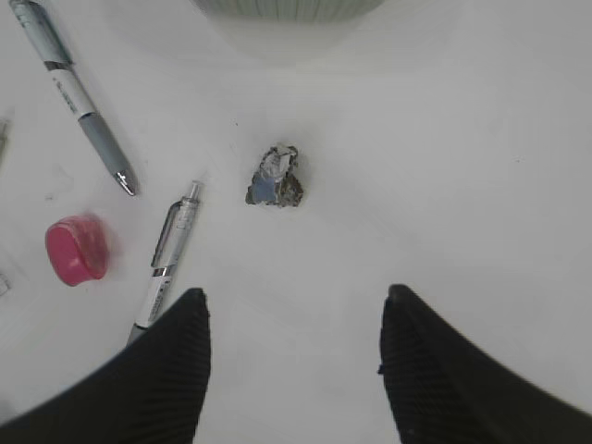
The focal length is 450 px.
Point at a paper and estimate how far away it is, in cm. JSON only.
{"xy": [275, 178], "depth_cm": 25.6}
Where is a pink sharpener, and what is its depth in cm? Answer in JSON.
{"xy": [77, 251], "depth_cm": 25.6}
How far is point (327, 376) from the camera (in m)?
0.296
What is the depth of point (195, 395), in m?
0.104
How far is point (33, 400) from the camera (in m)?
0.291
